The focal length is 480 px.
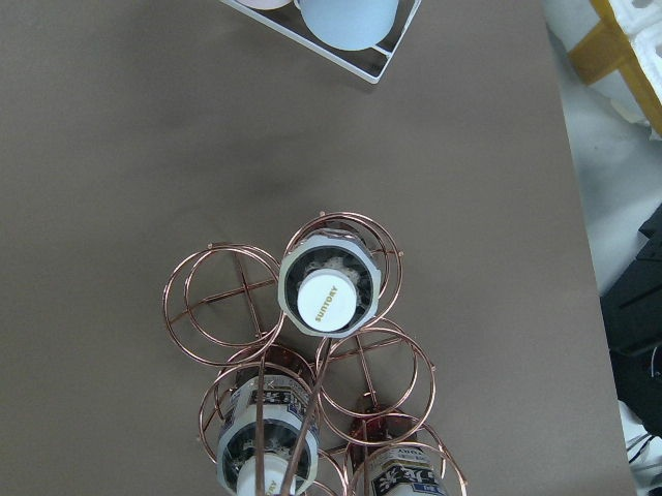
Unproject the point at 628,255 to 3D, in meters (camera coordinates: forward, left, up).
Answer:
(0.570, -0.352, -0.006)

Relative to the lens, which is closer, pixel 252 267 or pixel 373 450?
pixel 373 450

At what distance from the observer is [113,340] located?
17.82 inches

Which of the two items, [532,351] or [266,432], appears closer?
[266,432]

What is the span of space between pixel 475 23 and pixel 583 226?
22.0 cm

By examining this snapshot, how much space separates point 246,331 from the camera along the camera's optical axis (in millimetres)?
457

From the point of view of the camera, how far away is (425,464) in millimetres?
356

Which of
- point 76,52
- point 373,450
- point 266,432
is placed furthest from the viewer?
point 76,52

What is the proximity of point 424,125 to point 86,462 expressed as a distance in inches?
17.84

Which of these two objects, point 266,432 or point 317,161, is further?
point 317,161

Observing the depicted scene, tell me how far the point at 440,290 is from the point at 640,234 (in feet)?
0.966

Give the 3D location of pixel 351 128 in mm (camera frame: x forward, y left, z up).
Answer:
(454, -19, 116)

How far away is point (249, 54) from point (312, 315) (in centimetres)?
30.0

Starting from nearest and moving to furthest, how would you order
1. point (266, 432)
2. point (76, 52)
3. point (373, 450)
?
point (266, 432) → point (373, 450) → point (76, 52)

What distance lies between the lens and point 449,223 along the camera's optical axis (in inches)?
18.11

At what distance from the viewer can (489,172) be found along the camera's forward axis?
1.508 feet

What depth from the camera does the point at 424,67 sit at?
17.90 inches

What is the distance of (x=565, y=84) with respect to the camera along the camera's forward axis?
1.684 feet

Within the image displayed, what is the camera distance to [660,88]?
1.232ft

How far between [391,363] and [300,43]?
1.031 feet

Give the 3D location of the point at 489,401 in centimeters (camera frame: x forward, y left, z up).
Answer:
(46.7, -15.4, -14.6)

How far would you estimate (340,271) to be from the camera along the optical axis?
25.9 cm

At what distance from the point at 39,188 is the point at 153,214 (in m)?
0.107
